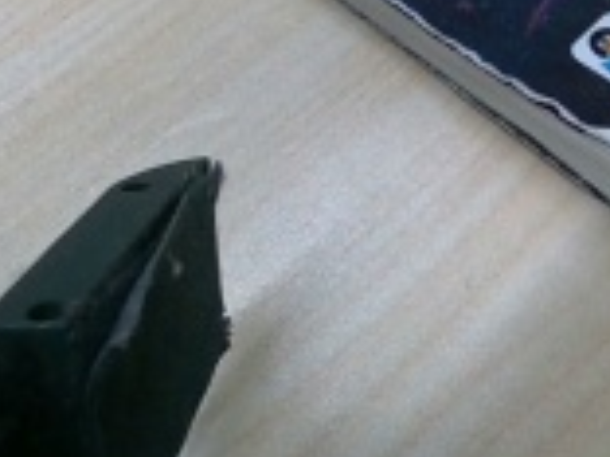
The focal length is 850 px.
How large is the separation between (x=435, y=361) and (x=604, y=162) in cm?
3.6

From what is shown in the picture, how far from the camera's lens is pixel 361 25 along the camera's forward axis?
137 millimetres

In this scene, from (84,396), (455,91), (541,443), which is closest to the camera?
(84,396)

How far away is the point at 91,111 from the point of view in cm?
13.6

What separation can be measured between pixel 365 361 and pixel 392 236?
0.060ft

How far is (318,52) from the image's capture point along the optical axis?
136mm

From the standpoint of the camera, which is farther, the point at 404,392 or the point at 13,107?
the point at 13,107

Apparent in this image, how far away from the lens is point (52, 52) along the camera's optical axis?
0.461 ft

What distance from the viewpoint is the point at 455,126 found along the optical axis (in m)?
0.13

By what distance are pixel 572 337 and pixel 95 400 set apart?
70 millimetres

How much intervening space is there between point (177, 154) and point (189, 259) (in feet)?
0.15

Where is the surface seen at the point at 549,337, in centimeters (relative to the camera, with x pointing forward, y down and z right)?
(11.6, 1.5, 3.4)

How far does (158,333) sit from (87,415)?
13 millimetres

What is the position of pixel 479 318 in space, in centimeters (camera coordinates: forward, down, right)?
(11.8, 1.2, 2.4)

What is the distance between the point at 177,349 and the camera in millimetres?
85

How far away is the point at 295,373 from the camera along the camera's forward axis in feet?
0.39

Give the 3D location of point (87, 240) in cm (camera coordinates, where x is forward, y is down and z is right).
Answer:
(7.9, 0.1, -1.9)

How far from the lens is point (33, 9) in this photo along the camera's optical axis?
0.14 meters

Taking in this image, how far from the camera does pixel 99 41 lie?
141 millimetres

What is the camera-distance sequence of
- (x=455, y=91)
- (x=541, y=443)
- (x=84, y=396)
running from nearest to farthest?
(x=84, y=396) → (x=541, y=443) → (x=455, y=91)

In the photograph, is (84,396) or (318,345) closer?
(84,396)
